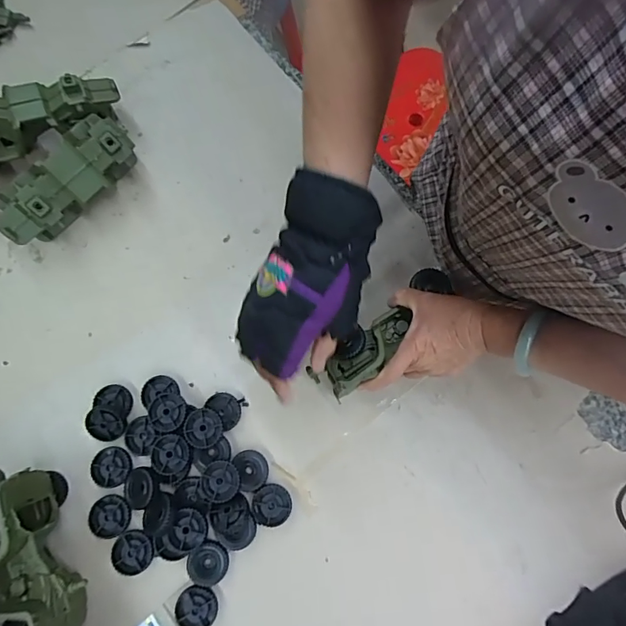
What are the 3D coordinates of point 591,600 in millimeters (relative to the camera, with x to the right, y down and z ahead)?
(301, 311, 485)

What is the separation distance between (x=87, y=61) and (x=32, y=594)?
677mm

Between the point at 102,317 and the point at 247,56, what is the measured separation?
1.433ft

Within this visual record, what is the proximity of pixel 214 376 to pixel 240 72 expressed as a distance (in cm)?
44.9

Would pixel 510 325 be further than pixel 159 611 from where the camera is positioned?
No

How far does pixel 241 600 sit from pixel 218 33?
2.499 feet

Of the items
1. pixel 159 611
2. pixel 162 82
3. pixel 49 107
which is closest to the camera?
pixel 159 611

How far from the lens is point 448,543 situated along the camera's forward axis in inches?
20.17

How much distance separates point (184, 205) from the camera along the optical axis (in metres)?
0.601

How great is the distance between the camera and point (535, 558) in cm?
50.7

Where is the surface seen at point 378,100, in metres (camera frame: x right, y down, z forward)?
(0.052, -0.169, 0.349)

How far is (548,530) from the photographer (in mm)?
510

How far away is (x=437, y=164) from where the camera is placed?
0.505 meters

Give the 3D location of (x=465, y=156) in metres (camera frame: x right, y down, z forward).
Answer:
(0.090, -0.093, 0.262)

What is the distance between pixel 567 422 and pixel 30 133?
770mm

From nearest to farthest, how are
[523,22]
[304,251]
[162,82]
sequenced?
[523,22] < [304,251] < [162,82]

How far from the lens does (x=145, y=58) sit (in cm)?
64.7

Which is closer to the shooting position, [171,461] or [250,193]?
[171,461]

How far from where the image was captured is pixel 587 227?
219mm

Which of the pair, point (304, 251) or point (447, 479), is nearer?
point (304, 251)

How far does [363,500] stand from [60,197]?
517mm

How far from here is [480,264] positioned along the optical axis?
40.9 centimetres

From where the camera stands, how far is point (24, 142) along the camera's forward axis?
58.0 cm
